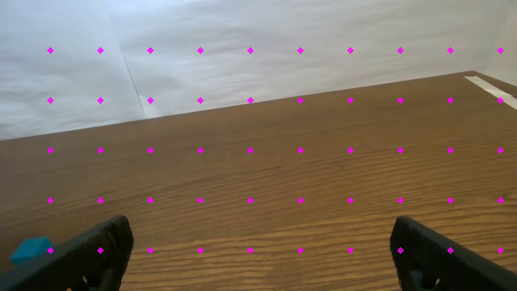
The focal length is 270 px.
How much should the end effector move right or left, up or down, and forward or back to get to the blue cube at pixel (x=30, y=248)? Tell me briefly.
It's 26.4 centimetres to the left, 17.1 centimetres down and 13.3 centimetres forward.

